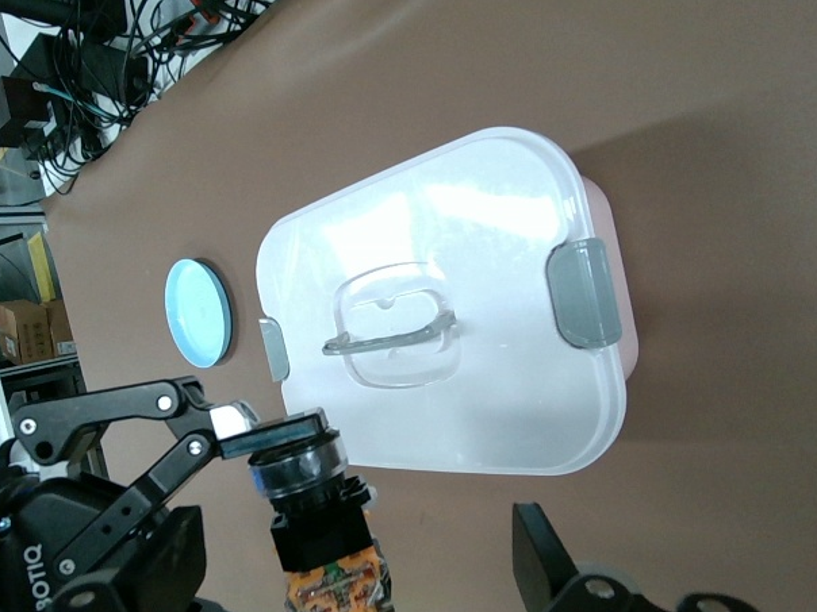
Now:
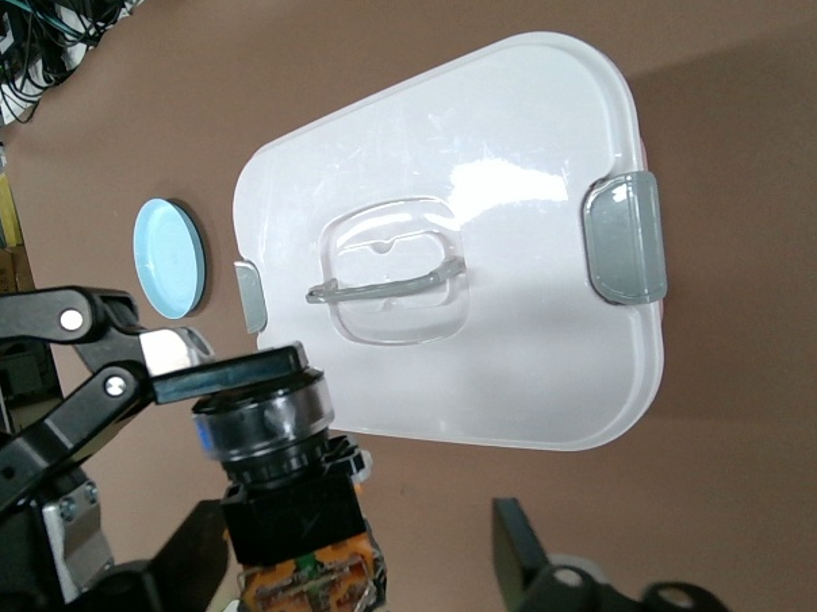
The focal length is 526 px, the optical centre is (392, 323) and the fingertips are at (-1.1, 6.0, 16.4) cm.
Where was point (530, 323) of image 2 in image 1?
[512, 365]
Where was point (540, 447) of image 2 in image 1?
[529, 473]
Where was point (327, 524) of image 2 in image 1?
[345, 541]
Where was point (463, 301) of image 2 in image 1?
[456, 349]
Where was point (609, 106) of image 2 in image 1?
[560, 185]
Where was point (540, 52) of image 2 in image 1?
[501, 143]
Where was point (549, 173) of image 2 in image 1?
[517, 241]
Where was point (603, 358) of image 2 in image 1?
[574, 394]
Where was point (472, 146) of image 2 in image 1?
[454, 219]
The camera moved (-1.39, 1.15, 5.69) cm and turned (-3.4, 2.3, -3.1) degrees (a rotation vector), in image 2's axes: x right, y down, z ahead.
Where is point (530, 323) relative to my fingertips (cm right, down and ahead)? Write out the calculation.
In image 1: (512, 365)
Lens distortion: small
Corrected for the turn = (512, 365) rotated by (3.4, -2.3, 3.1) degrees = (488, 339)
Disparity in x = 488 - 530 = -42 px
Pixels from centre = 488 - 392 = 96 px
Depth = (focal length * move right - pixels from centre * move ahead) / disparity = (526 * (-1.39) - 96 * 5.69) / (-42) = (-731.14 - 546.24) / (-42) = -1277.38 / (-42) = 30.4 cm
Right of the camera = (x - centre x) * depth / focal length = (530 - 392) * 30.4 / 526 = 8.0 cm
Down from the camera = (y - centre y) * depth / focal length = (323 - 323) * 30.4 / 526 = 0.0 cm
Offset = (right, down, depth) - fingertips = (8.0, 0.0, 30.4) - (-1.1, 6.0, 16.4) = (9.1, -6.0, 14.0) cm
Would closing now pinch that exact spot? no
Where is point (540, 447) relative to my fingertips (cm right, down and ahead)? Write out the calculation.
In image 1: (529, 473)
Lens distortion: small
Corrected for the turn = (529, 473) rotated by (3.4, -2.3, 3.1) degrees = (498, 445)
Disparity in x = 498 - 540 = -42 px
Pixels from centre = 498 - 392 = 106 px
Depth = (focal length * move right - pixels from centre * move ahead) / disparity = (526 * (-1.39) - 106 * 5.69) / (-42) = (-731.14 - 603.14) / (-42) = -1334.28 / (-42) = 31.8 cm
Right of the camera = (x - centre x) * depth / focal length = (540 - 392) * 31.8 / 526 = 8.9 cm
Down from the camera = (y - centre y) * depth / focal length = (447 - 323) * 31.8 / 526 = 7.5 cm
Offset = (right, down, depth) - fingertips = (8.9, 7.5, 31.8) - (-1.1, 6.0, 16.4) = (10.0, 1.5, 15.4) cm
Would closing now pinch that exact spot? no
